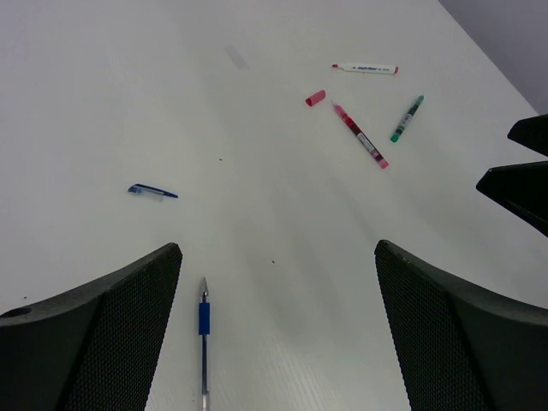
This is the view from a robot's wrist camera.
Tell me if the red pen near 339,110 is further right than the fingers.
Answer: Yep.
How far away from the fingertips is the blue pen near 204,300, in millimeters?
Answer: 202 mm.
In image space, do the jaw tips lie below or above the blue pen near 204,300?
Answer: Above.
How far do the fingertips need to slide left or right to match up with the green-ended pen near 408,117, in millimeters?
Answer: Right by 194 mm.
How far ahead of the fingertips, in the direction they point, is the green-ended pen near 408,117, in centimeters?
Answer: 33.7 cm.
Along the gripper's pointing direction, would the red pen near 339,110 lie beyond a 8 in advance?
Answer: Yep.
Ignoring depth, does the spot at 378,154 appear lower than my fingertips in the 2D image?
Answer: Nope.
